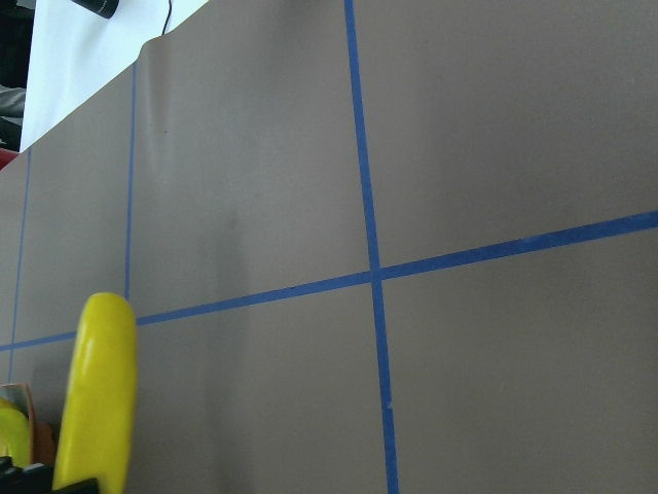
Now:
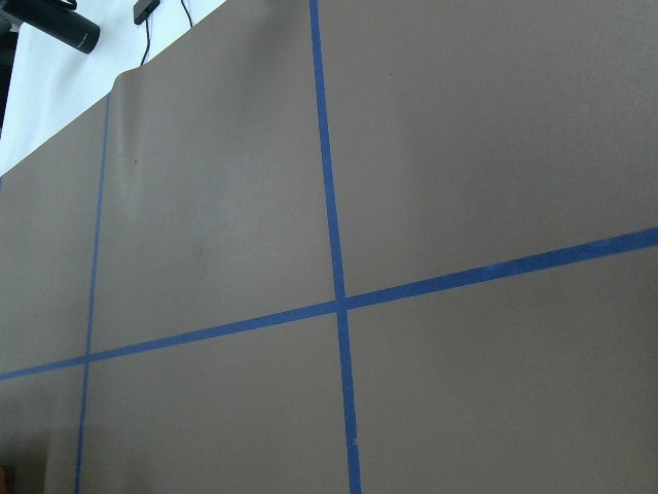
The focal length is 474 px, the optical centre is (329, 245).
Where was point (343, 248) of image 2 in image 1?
[378, 220]
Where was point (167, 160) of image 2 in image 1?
[197, 130]
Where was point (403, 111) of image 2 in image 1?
[439, 81]
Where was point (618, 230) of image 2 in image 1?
out of view
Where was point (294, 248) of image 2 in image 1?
[328, 219]
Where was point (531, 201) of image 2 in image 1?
[570, 174]
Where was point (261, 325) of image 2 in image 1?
[296, 294]
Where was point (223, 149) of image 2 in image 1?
[254, 120]
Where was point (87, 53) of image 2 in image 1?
[108, 18]
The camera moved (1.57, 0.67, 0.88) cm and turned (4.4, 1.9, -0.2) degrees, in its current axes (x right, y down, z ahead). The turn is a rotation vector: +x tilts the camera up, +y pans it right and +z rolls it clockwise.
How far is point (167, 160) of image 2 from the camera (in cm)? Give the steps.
Same point in image 1: (197, 130)
Lens distortion: small
With the camera's turn undone = (197, 130) rotated by (-4.4, -1.9, 0.2) degrees = (182, 167)
Shift in x = 182 - 167 = 15 px
Pixels from centre = 182 - 329 = -147 px
Depth = (focal length * move right - pixels from centre * move ahead) / shift = (474 * 1.57 - (-147) * 0.88) / 15 = (744.18 - (-129.36)) / 15 = 873.54 / 15 = 58.2 cm
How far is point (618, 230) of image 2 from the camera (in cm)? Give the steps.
Same point in image 1: out of view, so can't triangulate
Depth by eye ≈ 27.8 cm
